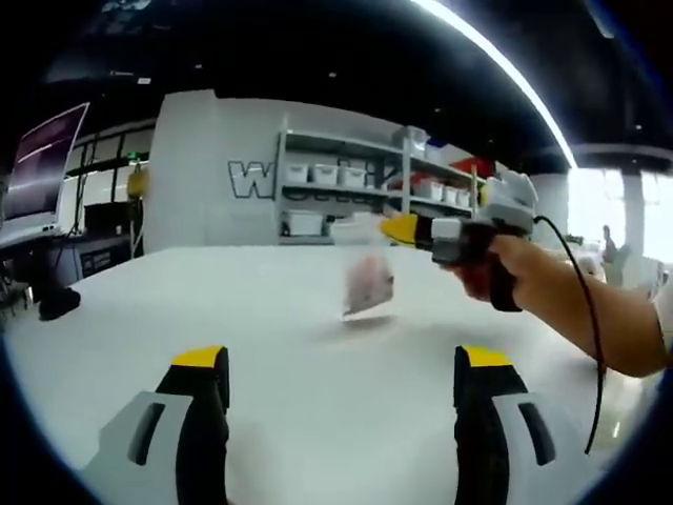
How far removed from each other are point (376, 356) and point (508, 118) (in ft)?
14.241

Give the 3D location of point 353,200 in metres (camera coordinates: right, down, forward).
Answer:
(0.184, -0.734, 3.098)

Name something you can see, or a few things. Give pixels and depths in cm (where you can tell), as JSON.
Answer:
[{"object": "white table", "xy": [159, 306], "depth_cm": 24.6}, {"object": "monitor", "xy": [43, 168]}, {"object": "small clear resealable bag", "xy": [368, 282]}]

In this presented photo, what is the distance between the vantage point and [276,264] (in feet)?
2.043

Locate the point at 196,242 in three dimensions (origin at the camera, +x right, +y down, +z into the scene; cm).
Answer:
(-173.3, -12.1, 228.3)

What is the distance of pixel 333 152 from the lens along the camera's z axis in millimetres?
2759

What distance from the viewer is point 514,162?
3.779 meters

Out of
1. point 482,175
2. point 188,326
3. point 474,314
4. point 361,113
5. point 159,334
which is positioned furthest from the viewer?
point 482,175

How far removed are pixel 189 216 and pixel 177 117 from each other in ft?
4.367

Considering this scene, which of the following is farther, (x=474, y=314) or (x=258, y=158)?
(x=258, y=158)

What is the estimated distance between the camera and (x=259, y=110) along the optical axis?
93.64 inches

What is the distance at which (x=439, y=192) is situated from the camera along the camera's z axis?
295.8cm

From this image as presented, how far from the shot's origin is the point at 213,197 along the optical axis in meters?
2.320

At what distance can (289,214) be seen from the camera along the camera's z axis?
2381 mm

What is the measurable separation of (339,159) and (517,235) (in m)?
3.048

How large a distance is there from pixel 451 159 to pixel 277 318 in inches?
182.81

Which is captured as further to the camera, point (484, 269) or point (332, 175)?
point (332, 175)

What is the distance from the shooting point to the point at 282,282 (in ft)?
1.446
